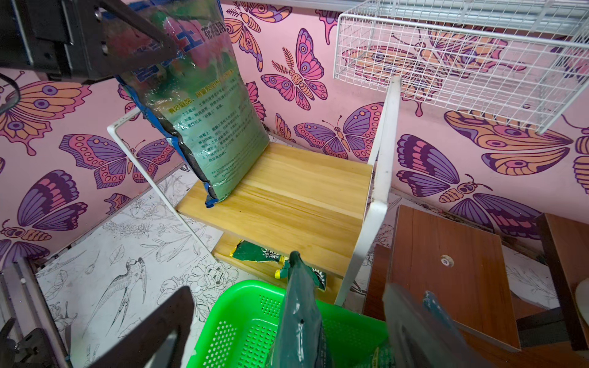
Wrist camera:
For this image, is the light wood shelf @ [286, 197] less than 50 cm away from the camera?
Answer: Yep
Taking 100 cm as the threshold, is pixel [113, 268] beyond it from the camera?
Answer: Nope
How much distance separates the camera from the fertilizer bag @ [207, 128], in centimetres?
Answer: ~27.3 cm
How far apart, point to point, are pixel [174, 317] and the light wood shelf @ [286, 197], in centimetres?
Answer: ~26.5 cm
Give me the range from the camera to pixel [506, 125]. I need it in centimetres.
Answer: ~39.3 cm
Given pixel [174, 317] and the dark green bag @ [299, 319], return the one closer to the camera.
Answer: Pixel [174, 317]
